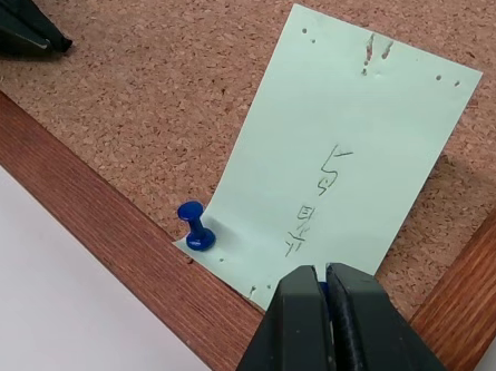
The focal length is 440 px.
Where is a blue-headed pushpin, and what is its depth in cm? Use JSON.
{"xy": [200, 240], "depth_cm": 12.1}
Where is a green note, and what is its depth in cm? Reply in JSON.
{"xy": [356, 110], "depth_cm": 11.3}
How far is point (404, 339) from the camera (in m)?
0.071
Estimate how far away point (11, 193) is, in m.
0.146
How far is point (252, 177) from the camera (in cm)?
12.4
